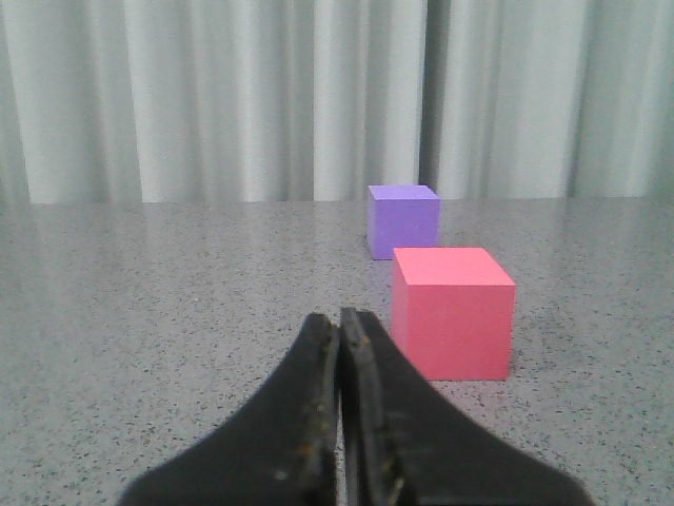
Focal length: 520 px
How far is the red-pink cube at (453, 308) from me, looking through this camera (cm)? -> About 28.9 cm.
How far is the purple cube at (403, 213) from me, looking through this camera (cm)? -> About 48.1 cm.
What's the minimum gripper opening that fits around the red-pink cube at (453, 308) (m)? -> About 0.074 m.
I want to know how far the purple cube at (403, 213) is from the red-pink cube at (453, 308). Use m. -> About 0.200 m.
